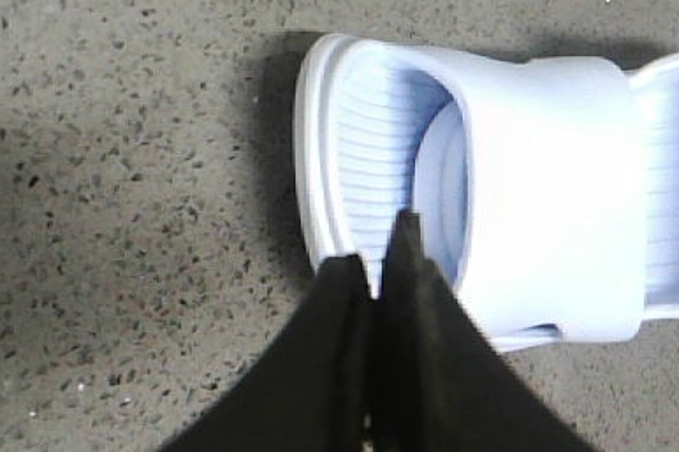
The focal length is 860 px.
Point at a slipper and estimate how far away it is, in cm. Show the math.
Position in the image: (591, 199)
Endpoints: (598, 341), (605, 61)
Size in the image = sqrt((605 - 598)**2 + (341 - 61)**2) = 280 px
True size ~ 9.4 cm
Depth = focal length * true size / size in the image = 860 * 9.4 / 280 = 28.9 cm
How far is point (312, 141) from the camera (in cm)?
22.3
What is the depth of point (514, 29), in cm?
35.4
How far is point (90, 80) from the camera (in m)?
0.21
